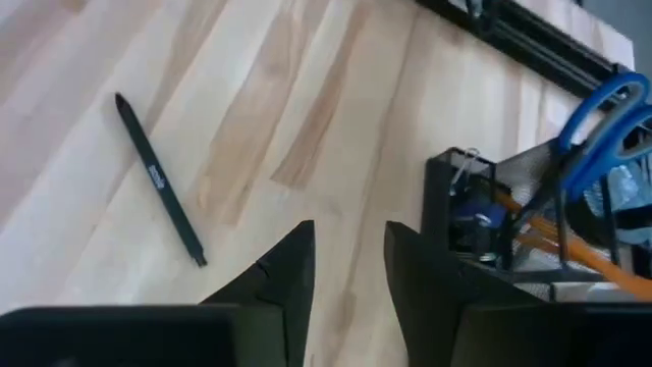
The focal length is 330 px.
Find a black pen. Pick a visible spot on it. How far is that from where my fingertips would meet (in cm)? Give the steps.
Where the fingertips would meet: pixel (356, 237), depth ~ 10.9 cm
Black pen: pixel (146, 152), depth ~ 24.4 cm
Ahead = object depth - fingertip depth = 24.4 - 10.9 = 13.5 cm
Right of the fingertips ~ -14.2 cm
Down from the fingertips ~ -4.0 cm
Total distance = sqrt(ahead**2 + right**2 + down**2) = sqrt(13.5**2 + (-14.2)**2 + (-4.0)**2) = 20.0 cm
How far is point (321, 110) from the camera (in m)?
0.310
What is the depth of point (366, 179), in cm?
30.5
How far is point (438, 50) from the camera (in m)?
0.386
